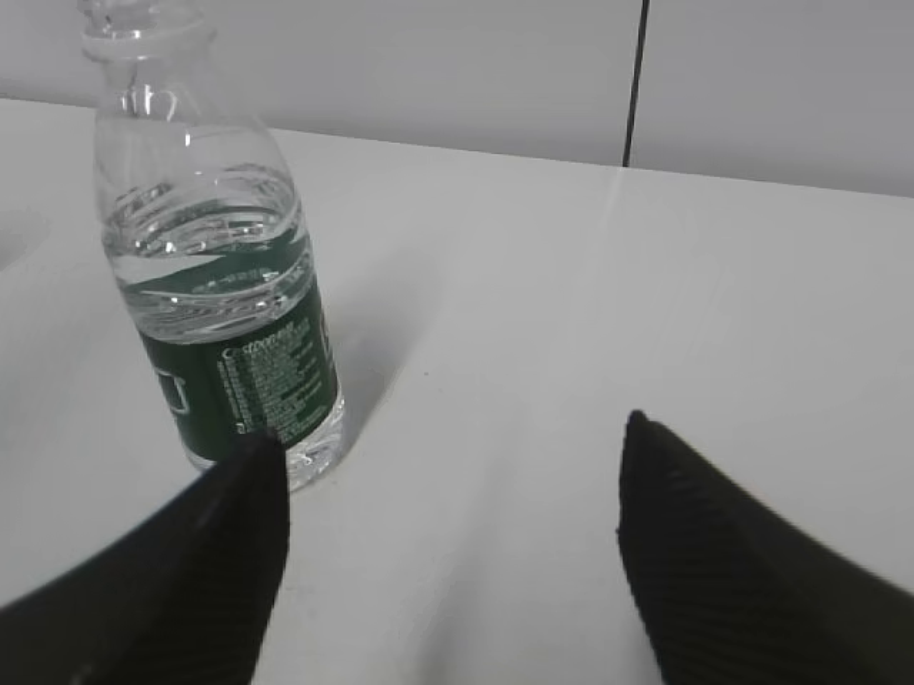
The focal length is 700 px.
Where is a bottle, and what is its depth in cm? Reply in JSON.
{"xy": [222, 273], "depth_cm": 20.0}
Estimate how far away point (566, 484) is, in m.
0.261
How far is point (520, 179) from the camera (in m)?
0.456
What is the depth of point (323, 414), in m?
0.249
